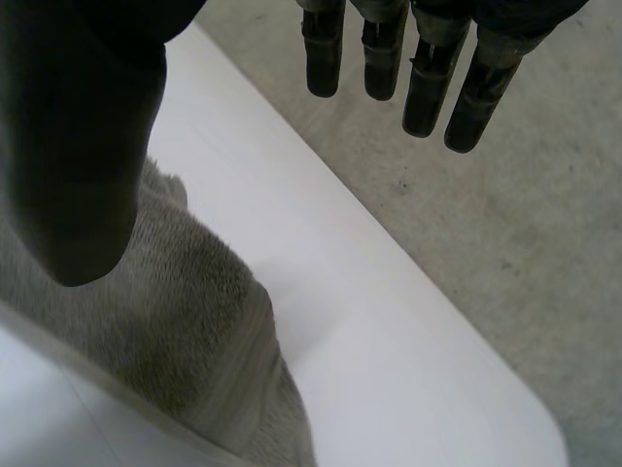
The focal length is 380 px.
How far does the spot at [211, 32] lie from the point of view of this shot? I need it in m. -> ~0.780 metres.
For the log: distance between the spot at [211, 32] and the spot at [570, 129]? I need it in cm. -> ~67.0 centimetres.
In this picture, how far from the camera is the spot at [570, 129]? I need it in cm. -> ~52.1 centimetres.
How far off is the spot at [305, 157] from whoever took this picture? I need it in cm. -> ~66.0 centimetres.
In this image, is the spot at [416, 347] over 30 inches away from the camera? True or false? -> False.
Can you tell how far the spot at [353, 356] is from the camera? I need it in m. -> ~0.375 metres.
